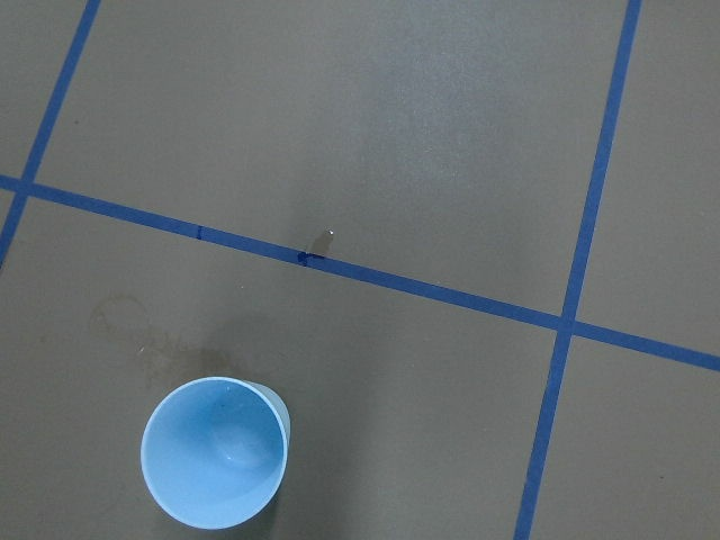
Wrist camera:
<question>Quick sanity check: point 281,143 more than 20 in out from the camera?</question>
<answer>no</answer>
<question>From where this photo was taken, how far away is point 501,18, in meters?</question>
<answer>~0.389 m</answer>
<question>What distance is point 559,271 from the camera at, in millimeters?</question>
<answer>~365 mm</answer>
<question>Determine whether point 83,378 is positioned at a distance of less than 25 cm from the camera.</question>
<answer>no</answer>
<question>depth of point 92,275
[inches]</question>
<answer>~14.5 in</answer>
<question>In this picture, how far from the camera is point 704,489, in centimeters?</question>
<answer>~34.6 cm</answer>
